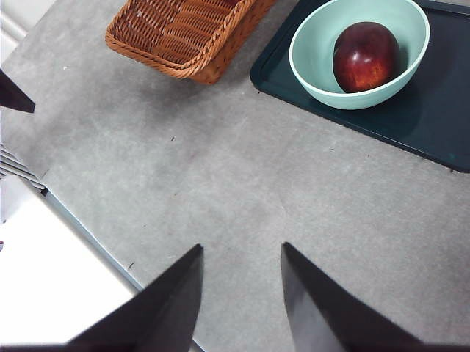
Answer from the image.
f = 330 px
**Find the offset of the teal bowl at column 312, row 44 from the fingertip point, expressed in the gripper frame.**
7.2 cm right, 7.4 cm up and 25.5 cm forward

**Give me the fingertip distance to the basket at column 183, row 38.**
41.9 cm

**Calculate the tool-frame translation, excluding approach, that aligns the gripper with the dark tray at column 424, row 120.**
16.8 cm right and 0.8 cm up

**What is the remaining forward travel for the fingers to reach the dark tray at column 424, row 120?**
19.8 cm

